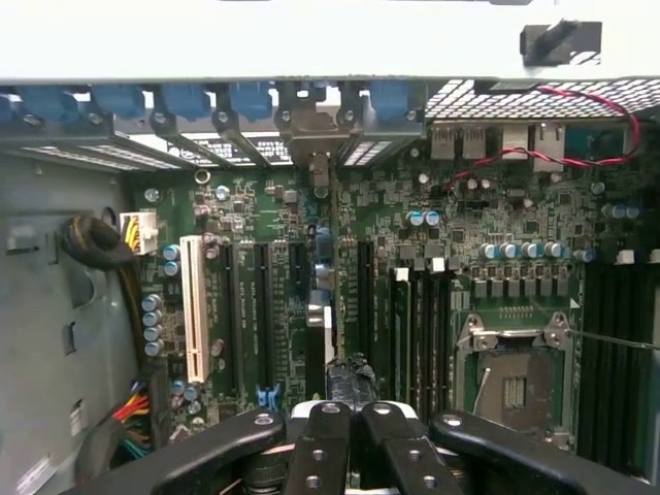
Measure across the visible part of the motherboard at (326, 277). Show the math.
True span ≈ 27.5 cm
Opposite edges: (141, 268), (584, 290)
Span in the image = sqrt((584 - 141)^2 + (290 - 268)^2) = 444 px
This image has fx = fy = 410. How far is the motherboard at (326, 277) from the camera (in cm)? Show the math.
Depth = focal length * true span / span in the image = 410 * 27.5 / 444 = 25.4 cm
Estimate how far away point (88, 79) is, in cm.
9.1
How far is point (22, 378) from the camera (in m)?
0.156
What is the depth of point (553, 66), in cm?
9.4
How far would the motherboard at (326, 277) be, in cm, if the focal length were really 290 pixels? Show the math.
Depth = focal length * true span / span in the image = 290 * 27.5 / 444 = 18.0 cm
